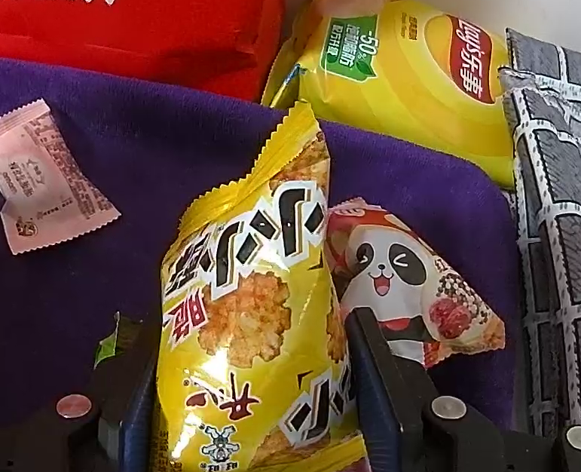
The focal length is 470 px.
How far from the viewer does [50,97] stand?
0.206 meters

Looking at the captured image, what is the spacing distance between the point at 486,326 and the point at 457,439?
0.084 metres

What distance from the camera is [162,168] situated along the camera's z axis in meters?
0.213

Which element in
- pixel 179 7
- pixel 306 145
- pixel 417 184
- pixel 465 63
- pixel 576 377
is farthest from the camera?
pixel 465 63

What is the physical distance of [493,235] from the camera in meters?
0.190

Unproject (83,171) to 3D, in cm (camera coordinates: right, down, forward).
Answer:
(-10.0, -3.0, 20.8)

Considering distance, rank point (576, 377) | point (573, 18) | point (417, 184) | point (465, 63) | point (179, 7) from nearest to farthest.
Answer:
point (576, 377) < point (179, 7) < point (417, 184) < point (465, 63) < point (573, 18)

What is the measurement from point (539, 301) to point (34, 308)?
0.737 ft

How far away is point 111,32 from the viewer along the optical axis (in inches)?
7.27

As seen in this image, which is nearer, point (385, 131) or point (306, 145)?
point (306, 145)

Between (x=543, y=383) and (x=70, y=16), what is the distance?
269mm

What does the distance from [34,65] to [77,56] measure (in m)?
0.026

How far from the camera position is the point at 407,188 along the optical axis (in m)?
0.205

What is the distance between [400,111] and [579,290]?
0.384 feet

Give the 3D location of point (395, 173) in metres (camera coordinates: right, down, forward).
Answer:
(0.048, -0.028, 0.206)

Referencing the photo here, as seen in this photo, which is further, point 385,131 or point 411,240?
point 385,131

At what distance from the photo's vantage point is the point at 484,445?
0.225 ft

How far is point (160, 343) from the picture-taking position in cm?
9.1

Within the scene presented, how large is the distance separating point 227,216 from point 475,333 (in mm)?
98

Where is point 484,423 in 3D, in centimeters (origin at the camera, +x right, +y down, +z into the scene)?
(3.5, 3.4, 7.4)

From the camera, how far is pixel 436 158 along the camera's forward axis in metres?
0.204

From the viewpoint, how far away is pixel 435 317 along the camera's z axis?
14.2 cm
